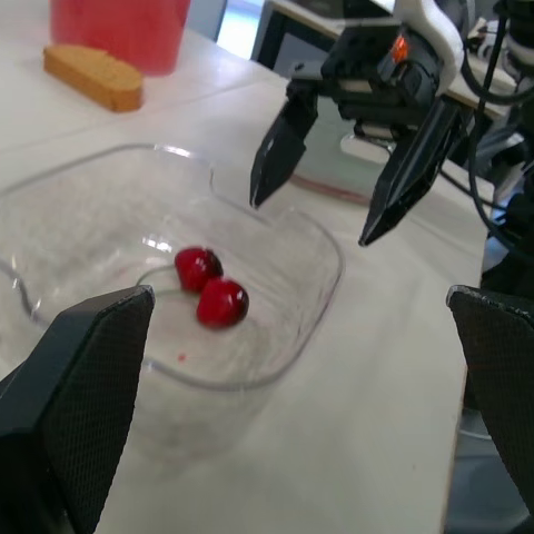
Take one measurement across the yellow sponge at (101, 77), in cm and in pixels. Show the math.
True size: about 11.7 cm
Edge pixels: (44, 47), (143, 99)
Size in pixels = sqrt((143 - 44)^2 + (99 - 47)^2) = 112 px
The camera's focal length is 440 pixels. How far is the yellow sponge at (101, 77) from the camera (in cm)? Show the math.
Distance = focal length * true size / size in pixels = 440 * 11.7 / 112 = 46.0 cm
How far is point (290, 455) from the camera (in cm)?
22.5
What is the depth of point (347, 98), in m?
0.24
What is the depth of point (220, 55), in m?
0.73
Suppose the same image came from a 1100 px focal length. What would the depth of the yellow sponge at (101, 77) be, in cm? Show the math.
Distance = focal length * true size / size in pixels = 1100 * 11.7 / 112 = 114.9 cm
